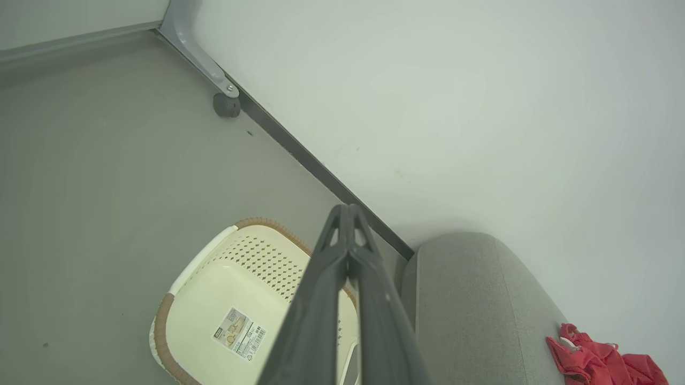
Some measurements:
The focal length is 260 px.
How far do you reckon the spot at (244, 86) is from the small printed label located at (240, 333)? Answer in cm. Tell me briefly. Close to 59.7 centimetres.
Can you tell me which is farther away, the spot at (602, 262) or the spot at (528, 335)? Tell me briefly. The spot at (602, 262) is farther.
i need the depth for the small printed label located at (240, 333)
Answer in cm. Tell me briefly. It's roughly 46.4 centimetres from the lens.
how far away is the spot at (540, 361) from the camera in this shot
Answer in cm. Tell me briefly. 47.6 centimetres from the camera.
